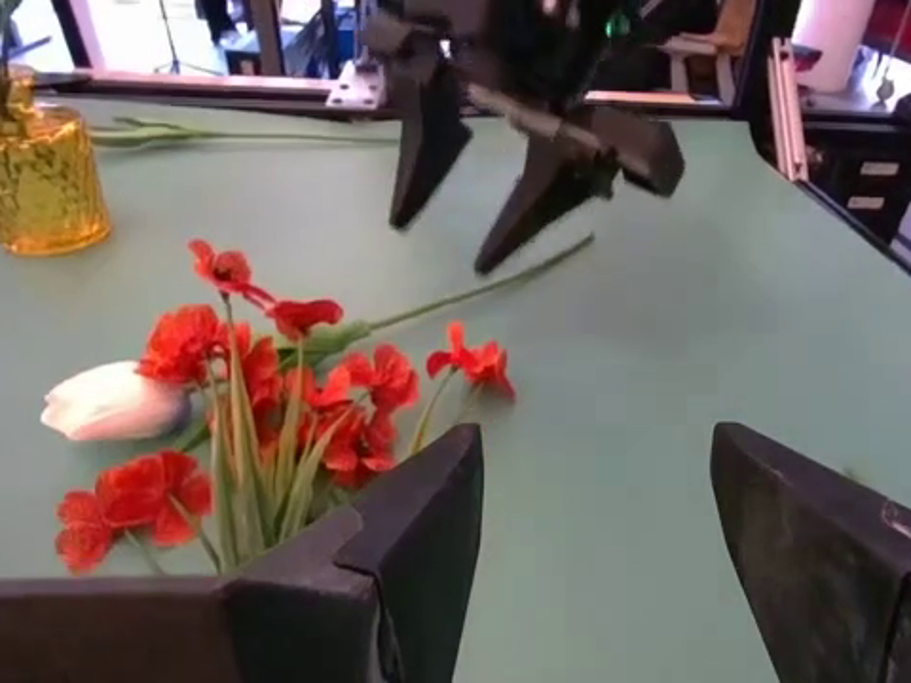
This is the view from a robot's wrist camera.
Q: To tow the vase seen at 18,154 further from the centre of the photo, which side of it should the rope be tied to, left or right?
A: left
Q: To move the stem seen at 424,424 onto the spot of the vase seen at 18,154 by the shortest path, which way does it go in the image, right or left?
A: left
